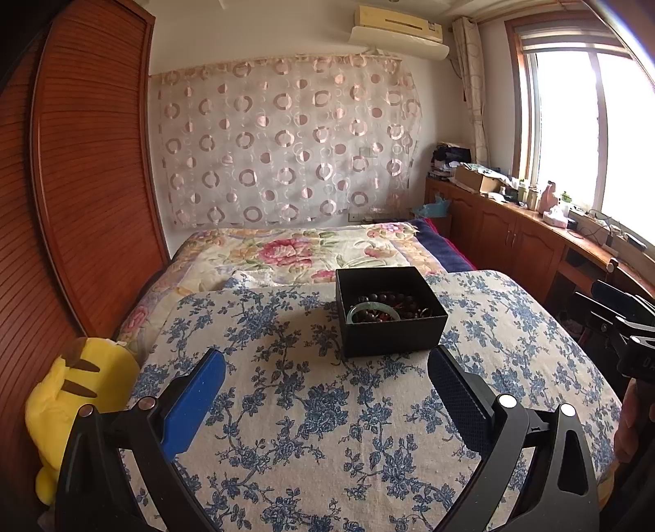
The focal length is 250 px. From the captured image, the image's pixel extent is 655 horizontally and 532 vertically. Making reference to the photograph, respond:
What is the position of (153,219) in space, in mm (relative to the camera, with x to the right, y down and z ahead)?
(-889, -305, 1040)

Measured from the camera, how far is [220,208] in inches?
78.08

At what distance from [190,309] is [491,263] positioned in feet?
5.734

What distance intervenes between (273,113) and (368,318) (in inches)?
77.92

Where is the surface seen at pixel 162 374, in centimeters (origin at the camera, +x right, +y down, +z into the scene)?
(-21.8, 12.7, 26.3)

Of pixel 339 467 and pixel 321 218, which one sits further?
pixel 321 218

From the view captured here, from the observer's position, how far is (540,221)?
102.6 centimetres

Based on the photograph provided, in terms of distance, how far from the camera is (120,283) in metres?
0.753

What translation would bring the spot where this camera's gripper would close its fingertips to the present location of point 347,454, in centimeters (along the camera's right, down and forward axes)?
(1.9, 13.0, 6.3)

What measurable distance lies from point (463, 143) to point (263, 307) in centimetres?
246.0

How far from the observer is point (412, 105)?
174.7 centimetres

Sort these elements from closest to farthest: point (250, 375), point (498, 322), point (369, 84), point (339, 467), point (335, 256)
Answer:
point (339, 467) → point (250, 375) → point (498, 322) → point (335, 256) → point (369, 84)

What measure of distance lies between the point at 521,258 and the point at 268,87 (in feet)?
7.193

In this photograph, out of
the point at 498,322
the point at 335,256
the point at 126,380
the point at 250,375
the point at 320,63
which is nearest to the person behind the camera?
the point at 250,375

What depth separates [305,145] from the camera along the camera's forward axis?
185.5 centimetres

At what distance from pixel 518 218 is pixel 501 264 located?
344 millimetres

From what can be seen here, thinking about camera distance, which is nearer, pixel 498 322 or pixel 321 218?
pixel 498 322

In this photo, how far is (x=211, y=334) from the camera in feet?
1.104

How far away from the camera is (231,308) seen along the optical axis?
39.1cm

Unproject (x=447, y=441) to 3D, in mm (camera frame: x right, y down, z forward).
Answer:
(121, 164, 193)

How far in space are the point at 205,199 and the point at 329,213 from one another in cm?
111.0

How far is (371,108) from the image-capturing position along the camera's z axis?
1736mm

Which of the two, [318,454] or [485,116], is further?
[485,116]

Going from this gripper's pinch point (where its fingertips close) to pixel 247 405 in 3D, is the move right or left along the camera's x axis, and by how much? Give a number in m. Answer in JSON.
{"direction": "left", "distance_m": 0.087}

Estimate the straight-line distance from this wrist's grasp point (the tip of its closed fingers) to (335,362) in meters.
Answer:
0.180

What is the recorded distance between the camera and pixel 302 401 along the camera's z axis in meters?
0.249

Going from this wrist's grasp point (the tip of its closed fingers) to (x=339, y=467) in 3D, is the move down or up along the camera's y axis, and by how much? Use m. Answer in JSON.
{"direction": "down", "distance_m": 0.137}
